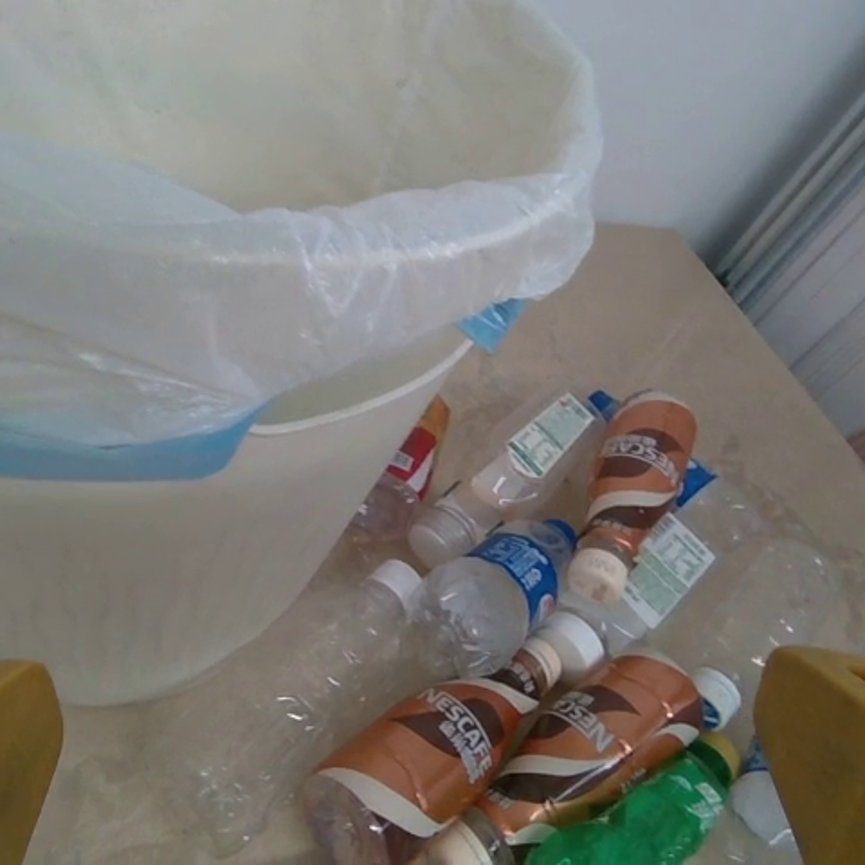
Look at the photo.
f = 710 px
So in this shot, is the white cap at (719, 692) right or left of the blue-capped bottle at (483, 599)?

right

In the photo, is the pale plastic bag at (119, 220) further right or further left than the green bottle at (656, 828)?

left

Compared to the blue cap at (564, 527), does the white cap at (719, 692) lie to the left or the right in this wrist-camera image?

right

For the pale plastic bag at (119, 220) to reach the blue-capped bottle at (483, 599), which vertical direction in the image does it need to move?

down

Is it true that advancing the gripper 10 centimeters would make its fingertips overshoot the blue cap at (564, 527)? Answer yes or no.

No

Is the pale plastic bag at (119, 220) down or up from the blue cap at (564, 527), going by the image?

up

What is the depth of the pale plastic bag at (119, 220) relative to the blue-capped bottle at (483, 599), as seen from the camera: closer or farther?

closer

